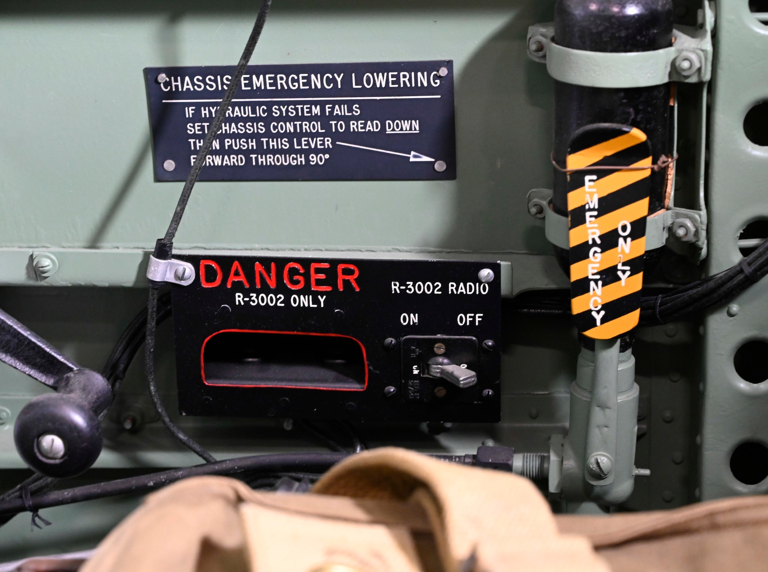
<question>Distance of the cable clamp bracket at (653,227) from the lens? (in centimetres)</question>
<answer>Approximately 49.2 centimeters.</answer>
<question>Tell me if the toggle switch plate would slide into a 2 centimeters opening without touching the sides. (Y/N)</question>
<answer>N</answer>
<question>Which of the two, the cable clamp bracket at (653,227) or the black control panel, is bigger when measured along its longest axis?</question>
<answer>bigger is the black control panel</answer>
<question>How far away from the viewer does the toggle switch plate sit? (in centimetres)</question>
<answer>The depth is 53.4 centimeters.</answer>
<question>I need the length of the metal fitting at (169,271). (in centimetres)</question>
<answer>It's 2.0 centimeters long.</answer>
